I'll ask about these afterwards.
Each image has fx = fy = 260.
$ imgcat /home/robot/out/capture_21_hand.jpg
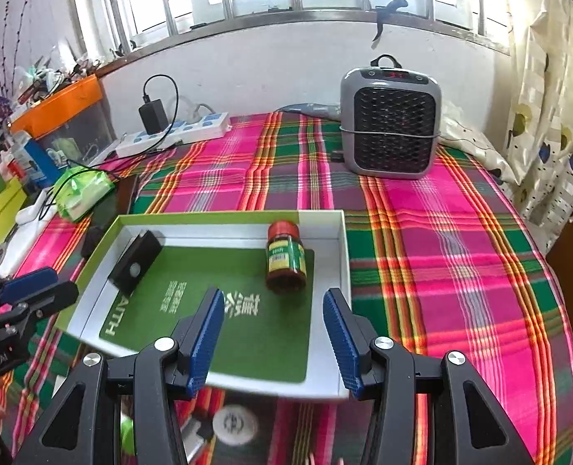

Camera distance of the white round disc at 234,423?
~11.6 cm.
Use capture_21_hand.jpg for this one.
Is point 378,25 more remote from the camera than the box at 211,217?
Yes.
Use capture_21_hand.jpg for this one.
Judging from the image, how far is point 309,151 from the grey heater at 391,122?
~14.3 cm.
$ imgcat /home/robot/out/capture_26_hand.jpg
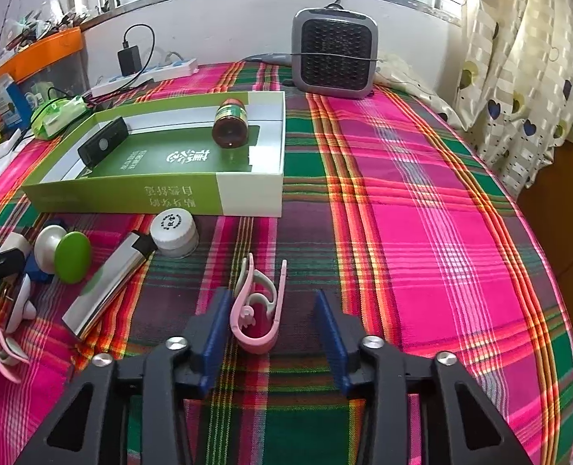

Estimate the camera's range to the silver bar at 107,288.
~11.2 cm.
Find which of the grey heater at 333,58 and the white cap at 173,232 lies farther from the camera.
The grey heater.
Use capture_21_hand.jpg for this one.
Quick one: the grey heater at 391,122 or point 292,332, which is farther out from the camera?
The grey heater at 391,122.
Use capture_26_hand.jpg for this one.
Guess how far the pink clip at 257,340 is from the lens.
~9.8 cm.
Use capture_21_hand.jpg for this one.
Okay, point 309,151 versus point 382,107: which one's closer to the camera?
Point 382,107.
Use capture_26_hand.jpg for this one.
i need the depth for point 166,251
~13.1 cm.
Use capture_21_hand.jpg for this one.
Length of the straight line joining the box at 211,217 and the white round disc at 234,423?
~17.0 cm.
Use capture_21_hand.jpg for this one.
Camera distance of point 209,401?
~14.0 cm.
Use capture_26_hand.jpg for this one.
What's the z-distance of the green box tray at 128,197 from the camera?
~14.6 cm.
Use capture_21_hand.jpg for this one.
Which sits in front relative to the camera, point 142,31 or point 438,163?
Point 438,163.
